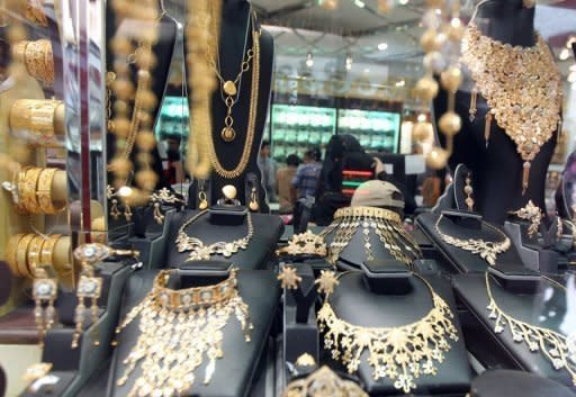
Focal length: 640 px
- how wide is the black velvet display bust at [231, 346], more than 40 centimetres?
- No
- Set the gripper width for the gold earring at [468, 192]: how wide is it, in centimeters?
- About 1.4 centimetres, judging by the image.
- What's the actual width across the black velvet necklace stand at [398, 313], in centimeters?
- 21.4 centimetres wide.
- Please estimate the real-world length of the gold bracelet at [29, 189], taking its longest visible dimension. Use centimeters.
- close to 6.2 centimetres
